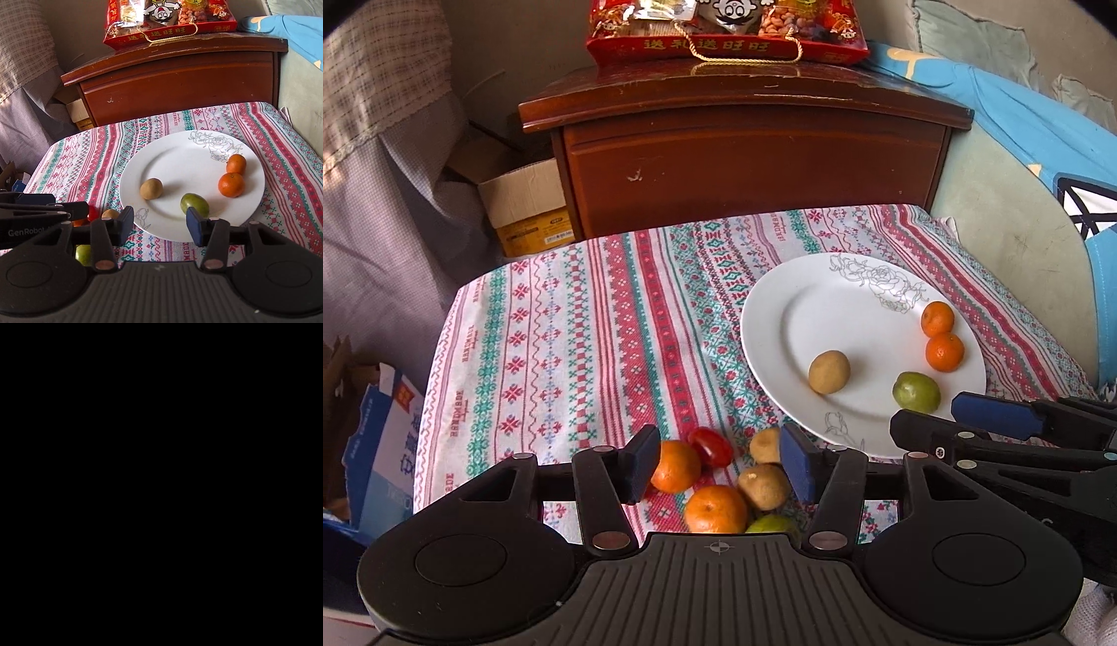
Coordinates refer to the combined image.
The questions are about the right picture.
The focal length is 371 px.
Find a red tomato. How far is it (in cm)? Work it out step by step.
Position in the image: (712, 446)
Edge pixels: (699, 427), (726, 467)
Size in the image = √((726 - 699)² + (467 - 427)²) = 48 px
Actual size ≈ 2.9 cm
Depth = focal length × actual size / size in the image = 371 × 2.9 / 48 = 22.4 cm
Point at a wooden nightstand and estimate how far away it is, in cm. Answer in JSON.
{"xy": [745, 148], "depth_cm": 33.1}
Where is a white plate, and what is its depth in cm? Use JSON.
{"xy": [780, 317], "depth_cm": 28.9}
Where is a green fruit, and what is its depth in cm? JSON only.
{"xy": [773, 523], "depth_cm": 16.8}
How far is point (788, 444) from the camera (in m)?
0.124
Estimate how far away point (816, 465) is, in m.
0.101
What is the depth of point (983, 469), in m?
0.093
